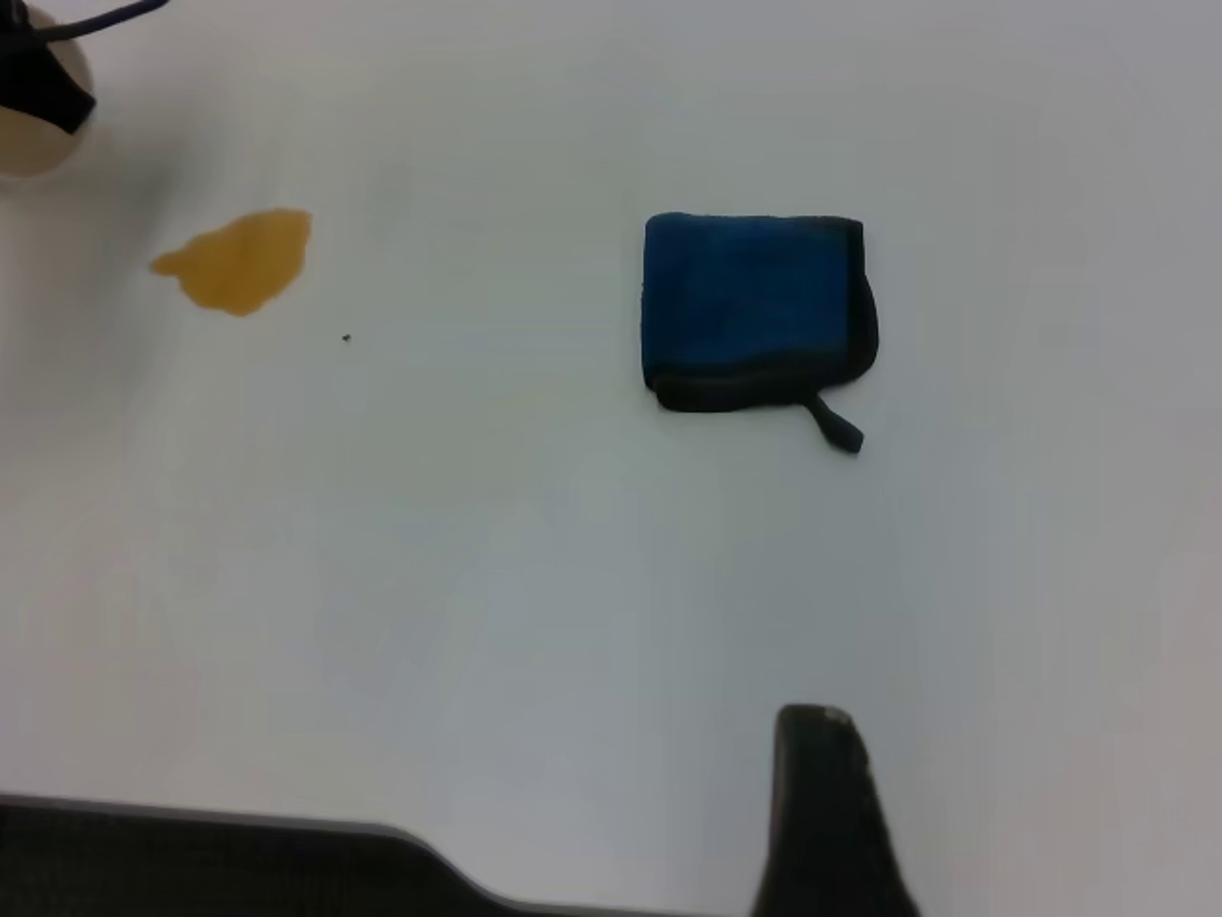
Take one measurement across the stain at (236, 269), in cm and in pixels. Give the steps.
Actual size: about 6.9 cm
Edge pixels: (185, 291), (308, 239)
Size in pixels = sqrt((308 - 185)^2 + (291 - 239)^2) = 134 px
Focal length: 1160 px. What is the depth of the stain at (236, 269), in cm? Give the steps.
Depth = focal length * actual size / size in pixels = 1160 * 6.9 / 134 = 59.7 cm
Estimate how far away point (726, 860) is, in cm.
45.8
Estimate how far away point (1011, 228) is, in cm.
62.2
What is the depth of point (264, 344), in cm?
59.3
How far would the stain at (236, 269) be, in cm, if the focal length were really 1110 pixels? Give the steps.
Depth = focal length * actual size / size in pixels = 1110 * 6.9 / 134 = 57.2 cm
